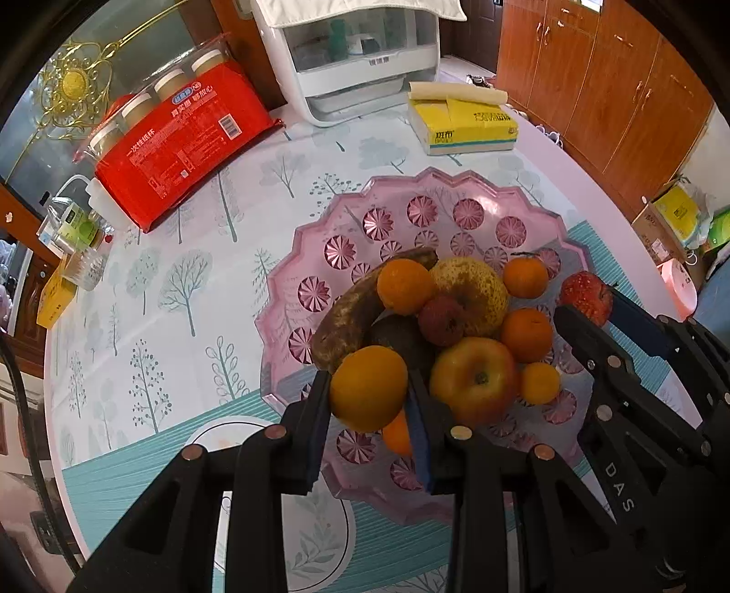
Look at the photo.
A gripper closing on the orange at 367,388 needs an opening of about 31mm.
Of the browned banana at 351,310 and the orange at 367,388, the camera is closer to the orange.
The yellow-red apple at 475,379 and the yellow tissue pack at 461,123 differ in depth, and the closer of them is the yellow-red apple.
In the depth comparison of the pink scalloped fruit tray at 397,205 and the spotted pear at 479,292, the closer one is the spotted pear.
